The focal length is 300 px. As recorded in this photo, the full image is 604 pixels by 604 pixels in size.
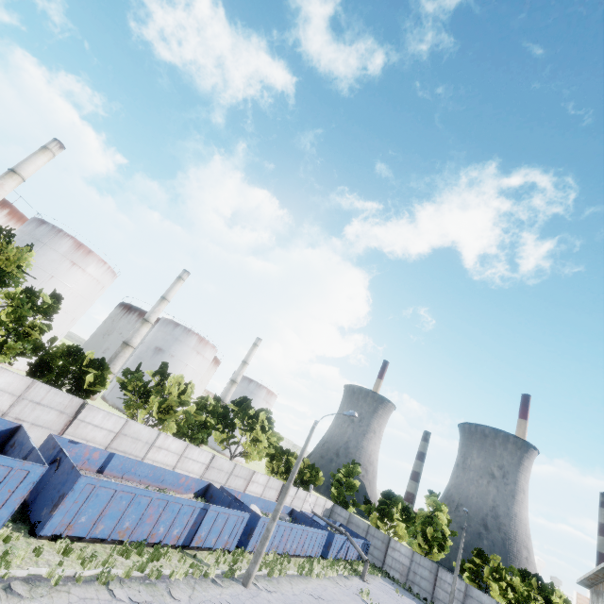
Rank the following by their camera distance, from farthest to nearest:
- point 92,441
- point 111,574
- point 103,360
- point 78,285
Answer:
point 78,285 > point 103,360 > point 92,441 > point 111,574

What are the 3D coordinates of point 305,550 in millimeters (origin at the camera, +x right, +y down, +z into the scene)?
(278, 20920, 25406)

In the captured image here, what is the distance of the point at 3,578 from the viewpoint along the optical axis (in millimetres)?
8719

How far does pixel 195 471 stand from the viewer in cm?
2436

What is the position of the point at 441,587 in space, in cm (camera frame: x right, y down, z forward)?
(1560, 3199, 3384)

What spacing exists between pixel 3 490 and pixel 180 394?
1508 cm

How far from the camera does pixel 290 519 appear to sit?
1140 inches

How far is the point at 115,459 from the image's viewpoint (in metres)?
16.8

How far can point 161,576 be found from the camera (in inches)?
504

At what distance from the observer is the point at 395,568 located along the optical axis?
1441 inches

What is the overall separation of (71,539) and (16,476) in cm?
382

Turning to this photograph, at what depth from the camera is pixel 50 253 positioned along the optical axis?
129 ft

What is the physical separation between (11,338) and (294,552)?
26.7 meters

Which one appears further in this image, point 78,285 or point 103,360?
point 78,285

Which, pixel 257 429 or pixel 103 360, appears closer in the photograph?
pixel 103 360

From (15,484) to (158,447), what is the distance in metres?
12.1

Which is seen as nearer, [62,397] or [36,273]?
[62,397]

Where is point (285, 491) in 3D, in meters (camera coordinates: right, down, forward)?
(-0.96, 11.03, 17.61)

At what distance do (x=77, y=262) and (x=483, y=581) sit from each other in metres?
64.1

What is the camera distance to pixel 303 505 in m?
37.4

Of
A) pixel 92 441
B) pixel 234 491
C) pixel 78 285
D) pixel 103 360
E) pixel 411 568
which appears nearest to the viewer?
pixel 92 441

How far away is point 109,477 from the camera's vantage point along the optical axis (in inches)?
645

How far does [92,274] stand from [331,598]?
45909 mm
